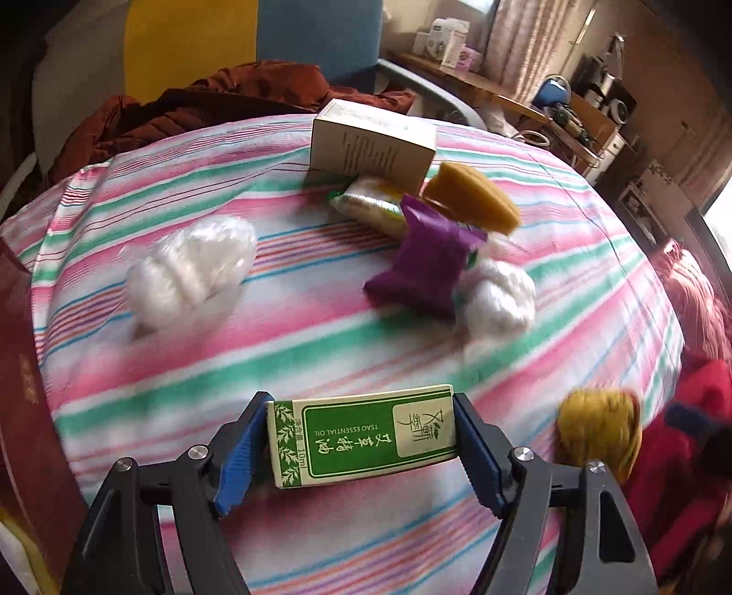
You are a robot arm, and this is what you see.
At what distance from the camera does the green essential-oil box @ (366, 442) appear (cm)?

Roughly 9.0 cm.

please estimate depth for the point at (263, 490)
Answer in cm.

I'd say 10.0 cm.

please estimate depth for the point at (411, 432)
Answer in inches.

Maybe 3.7 in.

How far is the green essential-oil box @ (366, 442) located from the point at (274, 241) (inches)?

Just about 5.2 in.

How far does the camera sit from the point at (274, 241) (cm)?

Maybe 16.7 cm.

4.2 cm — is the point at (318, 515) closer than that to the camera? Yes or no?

no

